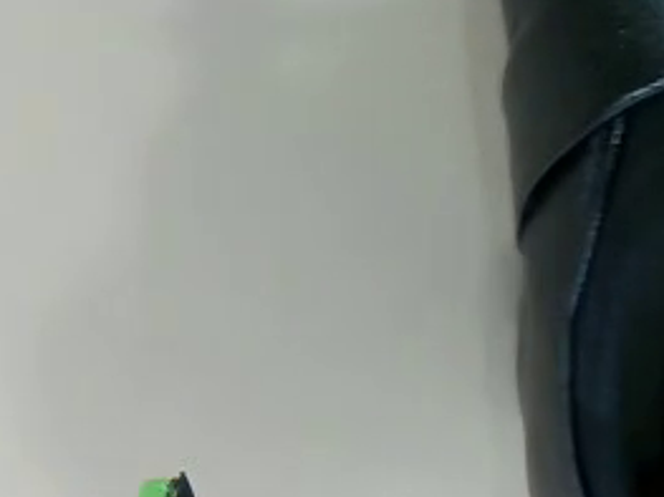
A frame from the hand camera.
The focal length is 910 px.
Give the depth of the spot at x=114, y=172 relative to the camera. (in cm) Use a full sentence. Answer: The spot at x=114, y=172 appears at a camera distance of 20.5 cm.
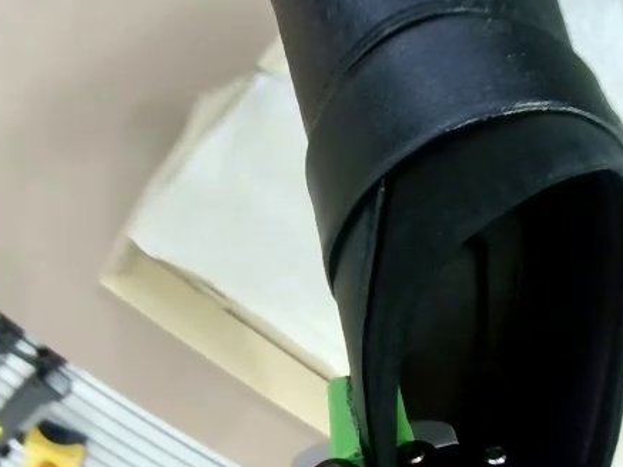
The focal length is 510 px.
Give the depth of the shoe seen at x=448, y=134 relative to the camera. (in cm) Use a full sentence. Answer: The shoe seen at x=448, y=134 appears at a camera distance of 8.5 cm.
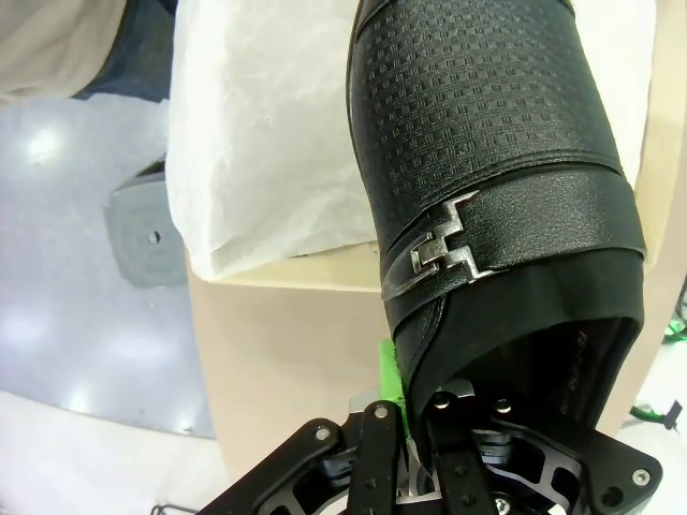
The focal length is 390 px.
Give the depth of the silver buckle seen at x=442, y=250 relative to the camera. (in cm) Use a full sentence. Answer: The silver buckle seen at x=442, y=250 appears at a camera distance of 9.5 cm.
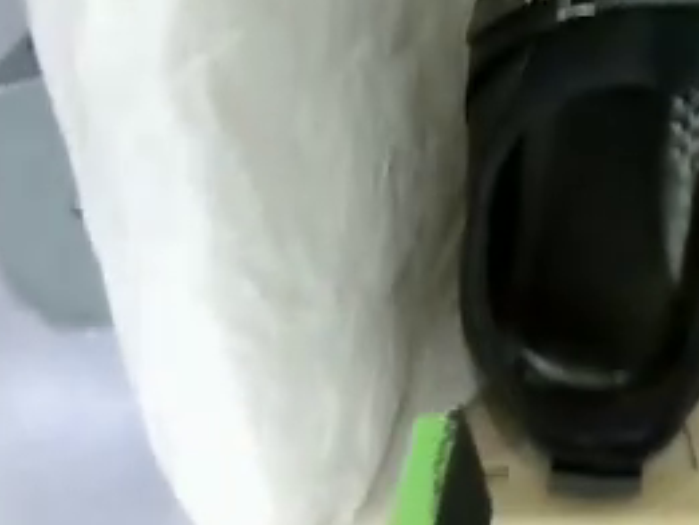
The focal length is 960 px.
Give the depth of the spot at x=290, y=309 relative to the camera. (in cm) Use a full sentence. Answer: The spot at x=290, y=309 appears at a camera distance of 19.0 cm.
